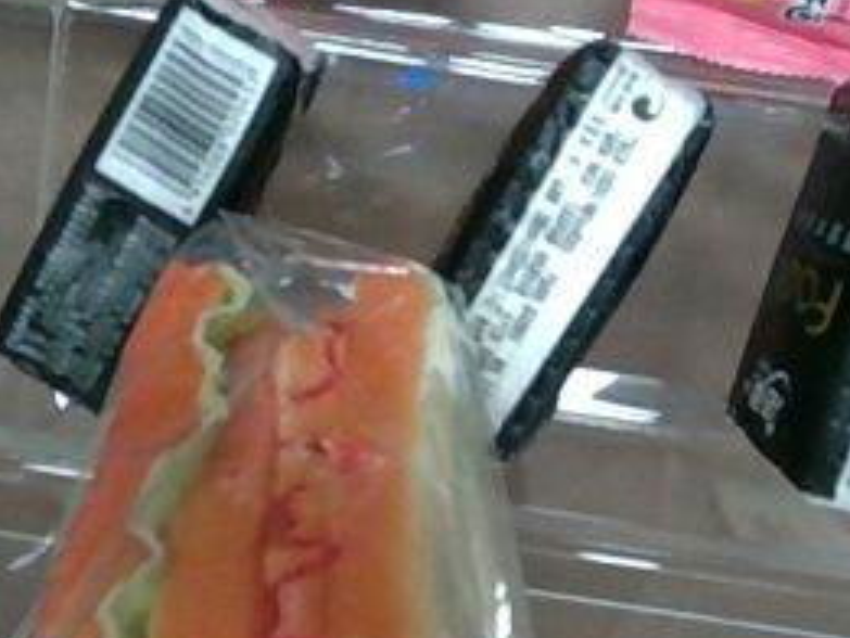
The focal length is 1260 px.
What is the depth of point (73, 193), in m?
0.217
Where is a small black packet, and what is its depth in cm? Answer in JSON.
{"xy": [578, 196], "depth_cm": 21.1}
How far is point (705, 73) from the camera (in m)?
0.306
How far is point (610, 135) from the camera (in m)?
0.209
